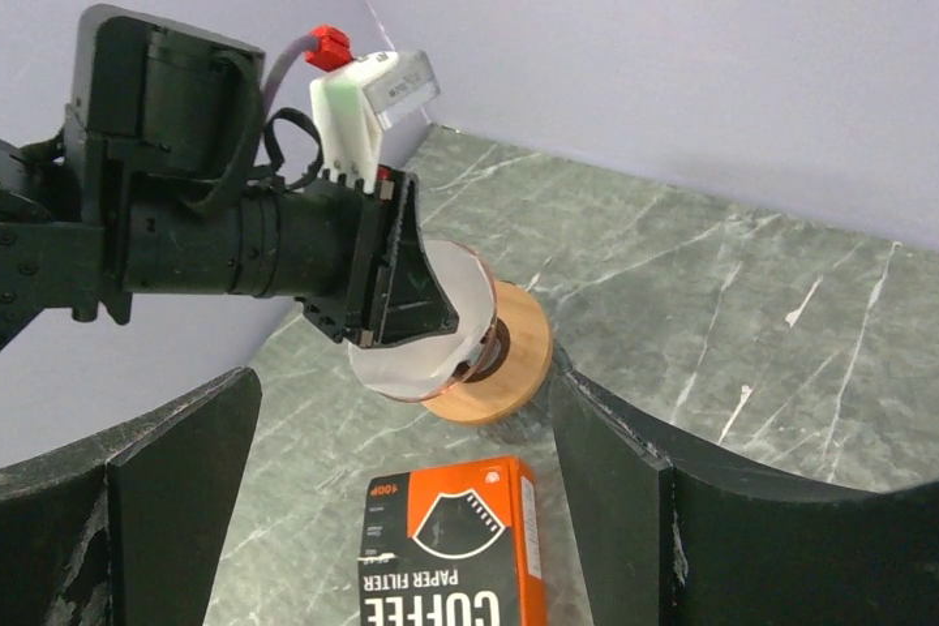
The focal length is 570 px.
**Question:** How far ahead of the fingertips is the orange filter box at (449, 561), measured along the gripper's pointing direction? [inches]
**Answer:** 1.9

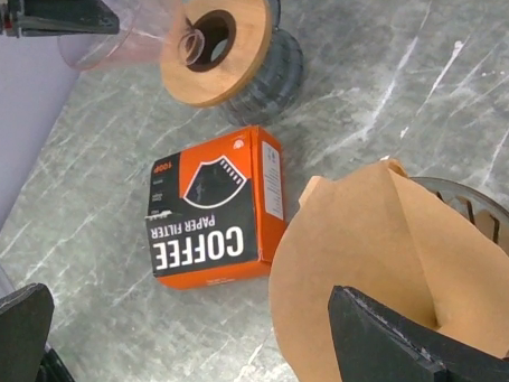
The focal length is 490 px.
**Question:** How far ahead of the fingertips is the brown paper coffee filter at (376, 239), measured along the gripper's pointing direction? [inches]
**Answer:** 2.8

